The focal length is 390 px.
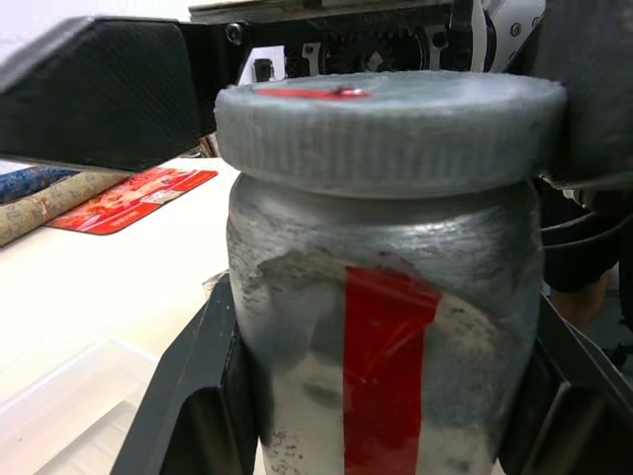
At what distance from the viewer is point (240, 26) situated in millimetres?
95

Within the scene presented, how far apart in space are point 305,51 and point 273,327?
0.08m

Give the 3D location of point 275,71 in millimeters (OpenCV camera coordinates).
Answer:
(-11, -44, 102)

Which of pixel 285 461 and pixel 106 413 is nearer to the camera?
pixel 285 461

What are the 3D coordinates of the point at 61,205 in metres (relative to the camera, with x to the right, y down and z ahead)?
(-0.408, -0.050, 0.607)

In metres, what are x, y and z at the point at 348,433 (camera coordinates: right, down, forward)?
(0.005, 0.032, 0.062)

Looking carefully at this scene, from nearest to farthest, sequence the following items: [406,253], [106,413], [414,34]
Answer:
[406,253] → [414,34] → [106,413]

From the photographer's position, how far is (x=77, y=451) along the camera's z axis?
225 mm

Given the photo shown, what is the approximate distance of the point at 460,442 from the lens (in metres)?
0.06

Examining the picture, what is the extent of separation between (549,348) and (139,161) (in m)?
0.08

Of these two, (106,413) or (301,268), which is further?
(106,413)

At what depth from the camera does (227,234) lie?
0.211 ft

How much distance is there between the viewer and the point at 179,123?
7.9 centimetres

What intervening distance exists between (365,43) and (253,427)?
94 mm

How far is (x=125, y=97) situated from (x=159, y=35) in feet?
0.06

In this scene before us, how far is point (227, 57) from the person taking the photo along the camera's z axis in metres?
0.09

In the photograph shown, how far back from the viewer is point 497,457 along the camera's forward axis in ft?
0.23

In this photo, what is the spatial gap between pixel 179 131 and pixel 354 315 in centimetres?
5.2

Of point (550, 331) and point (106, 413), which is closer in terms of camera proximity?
point (550, 331)

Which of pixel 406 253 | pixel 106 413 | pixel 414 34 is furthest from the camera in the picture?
pixel 106 413

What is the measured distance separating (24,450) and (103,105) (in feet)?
0.86

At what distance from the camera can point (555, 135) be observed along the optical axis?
0.06m

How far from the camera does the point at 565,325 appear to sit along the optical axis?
66 millimetres
